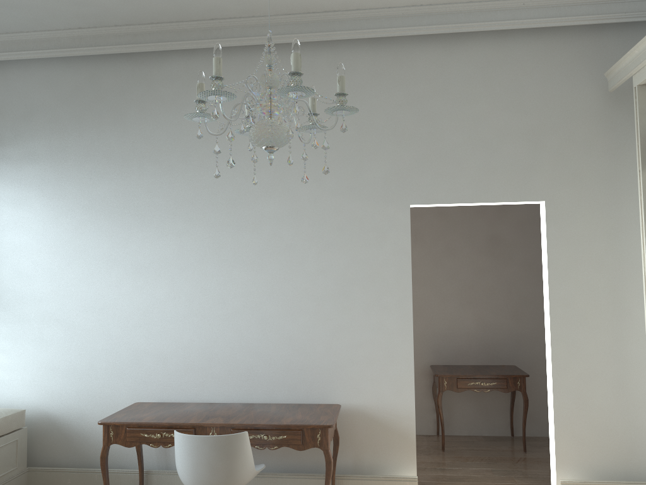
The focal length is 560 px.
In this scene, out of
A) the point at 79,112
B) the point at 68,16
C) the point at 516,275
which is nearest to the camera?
the point at 68,16

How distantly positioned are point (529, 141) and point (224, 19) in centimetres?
228

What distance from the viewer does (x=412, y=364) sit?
381 centimetres

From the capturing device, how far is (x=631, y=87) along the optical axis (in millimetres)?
3762

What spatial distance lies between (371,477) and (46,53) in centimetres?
380

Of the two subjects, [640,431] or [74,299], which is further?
[74,299]

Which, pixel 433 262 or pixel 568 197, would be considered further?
pixel 433 262

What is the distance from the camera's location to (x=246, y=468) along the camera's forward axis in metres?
2.95

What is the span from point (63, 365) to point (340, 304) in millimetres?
2076

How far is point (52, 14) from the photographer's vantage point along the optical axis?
12.6 ft

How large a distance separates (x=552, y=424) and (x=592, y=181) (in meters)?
1.64

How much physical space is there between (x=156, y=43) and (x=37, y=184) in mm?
1380

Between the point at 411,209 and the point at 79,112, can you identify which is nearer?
the point at 79,112

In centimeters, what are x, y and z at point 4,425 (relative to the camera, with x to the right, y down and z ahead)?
(-212, 122, 373)

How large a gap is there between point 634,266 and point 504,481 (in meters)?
1.80

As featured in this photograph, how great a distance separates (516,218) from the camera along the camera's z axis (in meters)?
5.37

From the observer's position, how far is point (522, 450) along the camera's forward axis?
15.8ft

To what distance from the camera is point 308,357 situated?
3.89 metres

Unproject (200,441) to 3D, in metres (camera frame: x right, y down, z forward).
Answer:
(-0.63, 1.02, 2.87)

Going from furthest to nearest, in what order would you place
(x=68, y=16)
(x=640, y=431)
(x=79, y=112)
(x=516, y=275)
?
(x=516, y=275) → (x=79, y=112) → (x=68, y=16) → (x=640, y=431)

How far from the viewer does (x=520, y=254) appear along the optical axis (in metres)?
5.34

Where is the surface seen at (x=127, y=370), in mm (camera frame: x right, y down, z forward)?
(-1404, 919, 4023)

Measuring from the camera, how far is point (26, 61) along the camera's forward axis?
4.26m
